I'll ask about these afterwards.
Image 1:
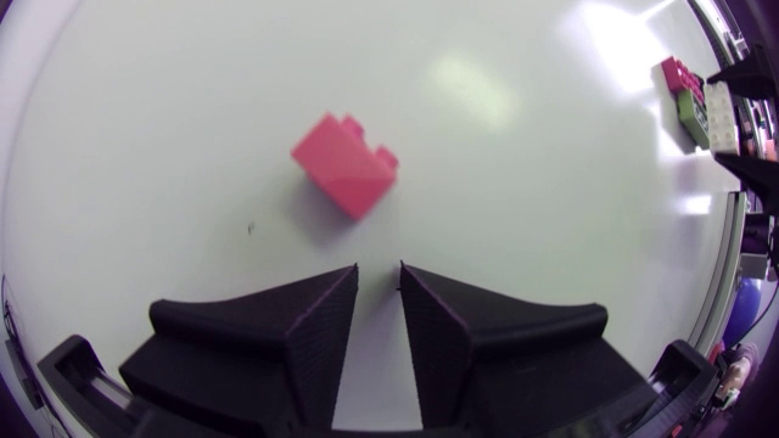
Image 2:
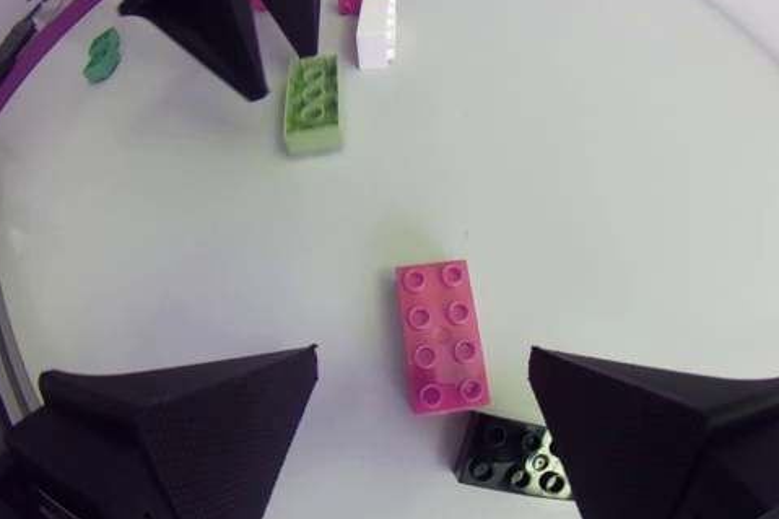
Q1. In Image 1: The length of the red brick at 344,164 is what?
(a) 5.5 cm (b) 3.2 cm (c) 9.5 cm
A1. b

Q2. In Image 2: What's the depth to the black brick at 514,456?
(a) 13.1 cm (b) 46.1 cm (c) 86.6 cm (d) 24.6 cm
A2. a

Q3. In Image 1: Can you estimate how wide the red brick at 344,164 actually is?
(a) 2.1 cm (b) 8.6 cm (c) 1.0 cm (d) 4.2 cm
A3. a

